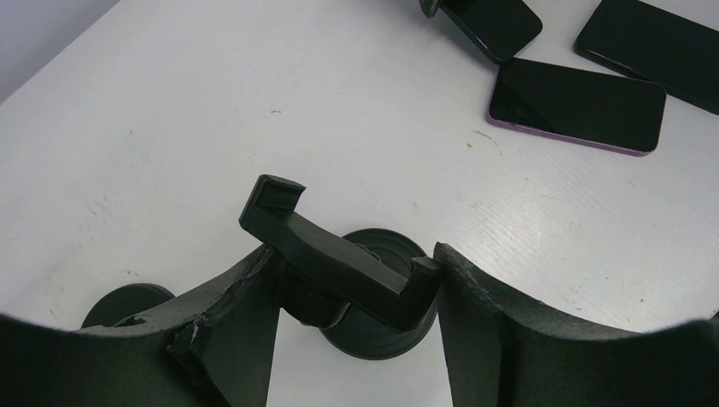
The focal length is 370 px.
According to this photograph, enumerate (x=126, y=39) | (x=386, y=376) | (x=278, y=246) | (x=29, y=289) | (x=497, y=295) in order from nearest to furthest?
(x=497, y=295) < (x=278, y=246) < (x=386, y=376) < (x=29, y=289) < (x=126, y=39)

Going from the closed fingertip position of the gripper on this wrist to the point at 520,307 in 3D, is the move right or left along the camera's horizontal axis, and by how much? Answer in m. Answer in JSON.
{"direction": "right", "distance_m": 0.036}

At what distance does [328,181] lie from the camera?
0.368 meters

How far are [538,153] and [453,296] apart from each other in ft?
0.882

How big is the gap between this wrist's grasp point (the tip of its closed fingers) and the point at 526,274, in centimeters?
21.9

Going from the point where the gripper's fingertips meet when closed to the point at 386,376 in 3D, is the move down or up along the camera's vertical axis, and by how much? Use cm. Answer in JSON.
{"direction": "down", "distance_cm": 12.6}

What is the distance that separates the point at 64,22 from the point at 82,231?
0.294m

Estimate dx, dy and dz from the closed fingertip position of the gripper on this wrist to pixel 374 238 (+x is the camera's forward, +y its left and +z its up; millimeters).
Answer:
(190, -10, -10)

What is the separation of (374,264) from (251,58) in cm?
37.6

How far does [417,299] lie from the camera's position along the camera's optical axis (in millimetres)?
112

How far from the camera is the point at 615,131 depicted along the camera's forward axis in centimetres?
32.2

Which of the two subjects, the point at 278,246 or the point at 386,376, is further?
the point at 386,376

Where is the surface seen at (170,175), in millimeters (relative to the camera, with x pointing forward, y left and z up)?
(403, 214, 35)

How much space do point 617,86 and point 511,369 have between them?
1.178 ft

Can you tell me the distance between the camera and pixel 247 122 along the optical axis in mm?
402

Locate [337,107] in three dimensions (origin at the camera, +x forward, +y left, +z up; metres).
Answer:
(0.386, 0.028, 0.105)

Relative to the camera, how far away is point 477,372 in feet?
0.300

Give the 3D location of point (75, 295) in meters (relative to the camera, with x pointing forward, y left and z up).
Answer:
(0.387, 0.308, -0.094)

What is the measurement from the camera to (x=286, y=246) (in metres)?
0.129

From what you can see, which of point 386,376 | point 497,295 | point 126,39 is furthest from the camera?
point 126,39

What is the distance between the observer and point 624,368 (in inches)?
1.74

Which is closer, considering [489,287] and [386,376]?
[489,287]

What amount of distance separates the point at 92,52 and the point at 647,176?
0.644 meters

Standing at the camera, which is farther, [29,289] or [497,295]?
[29,289]

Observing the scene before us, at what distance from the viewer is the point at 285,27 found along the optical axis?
1.398ft

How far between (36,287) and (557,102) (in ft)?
1.878

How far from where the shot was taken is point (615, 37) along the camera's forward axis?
0.344 meters
